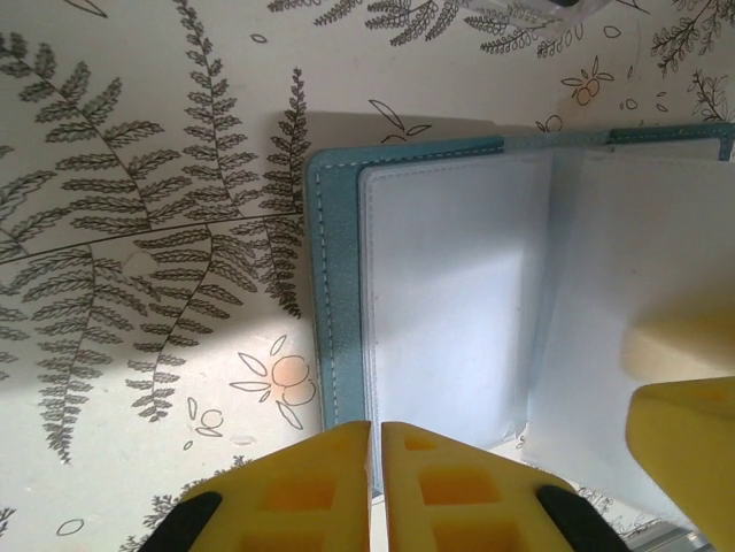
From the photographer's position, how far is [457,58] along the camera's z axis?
11.5 cm

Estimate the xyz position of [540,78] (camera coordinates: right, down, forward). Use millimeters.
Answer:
(48, -56, 126)

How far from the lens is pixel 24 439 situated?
106 mm

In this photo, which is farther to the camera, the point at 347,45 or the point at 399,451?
the point at 347,45

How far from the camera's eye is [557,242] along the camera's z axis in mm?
135

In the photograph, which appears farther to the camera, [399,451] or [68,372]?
[68,372]

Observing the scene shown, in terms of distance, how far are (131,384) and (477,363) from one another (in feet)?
0.323

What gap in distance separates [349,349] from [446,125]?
0.065 metres

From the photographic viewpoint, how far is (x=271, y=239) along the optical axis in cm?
11.2

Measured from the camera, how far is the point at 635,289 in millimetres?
120

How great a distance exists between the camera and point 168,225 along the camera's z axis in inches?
4.03

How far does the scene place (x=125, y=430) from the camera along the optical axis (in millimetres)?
114

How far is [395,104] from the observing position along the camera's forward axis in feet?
0.370

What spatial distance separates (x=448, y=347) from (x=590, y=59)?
0.310 ft

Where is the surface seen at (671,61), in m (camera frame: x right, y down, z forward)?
(0.095, -0.068, 0.141)

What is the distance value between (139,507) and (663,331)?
0.150 metres

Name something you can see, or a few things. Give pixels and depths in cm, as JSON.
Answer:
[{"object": "worktop", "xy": [139, 173], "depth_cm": 9.7}, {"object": "card holder", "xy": [334, 346], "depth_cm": 11.9}]
